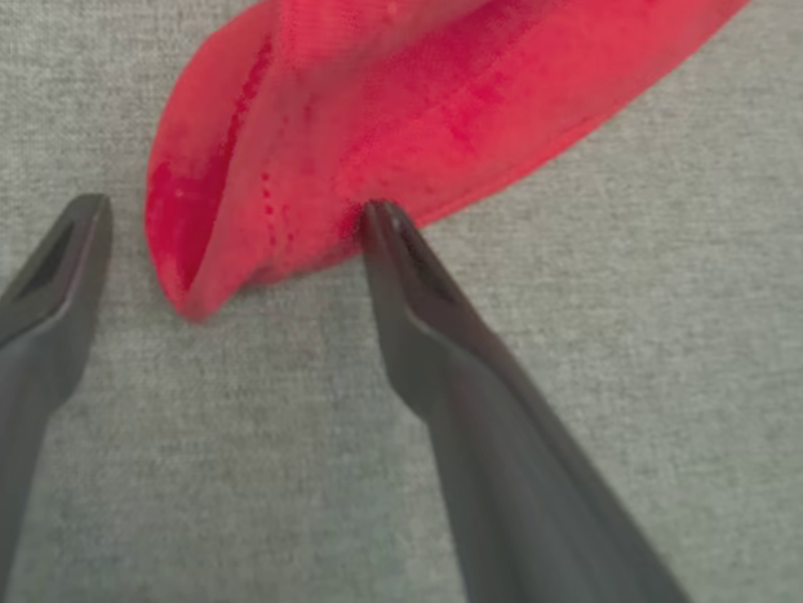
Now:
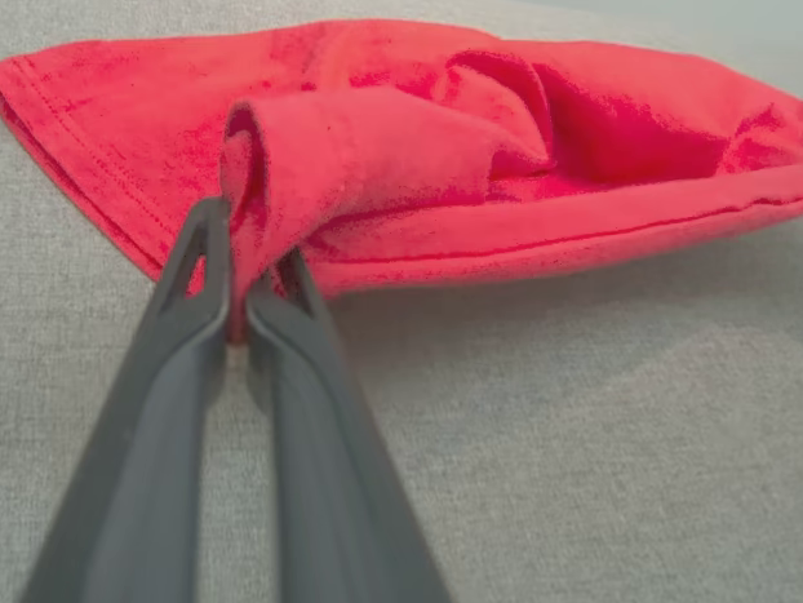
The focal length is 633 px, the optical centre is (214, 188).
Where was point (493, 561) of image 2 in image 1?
[623, 195]
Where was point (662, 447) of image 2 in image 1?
out of view
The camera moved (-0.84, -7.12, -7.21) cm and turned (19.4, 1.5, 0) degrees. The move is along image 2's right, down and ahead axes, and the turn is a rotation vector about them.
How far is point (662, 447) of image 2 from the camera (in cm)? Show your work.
In image 1: out of view, so can't triangulate
Estimated depth ≈ 22.1 cm
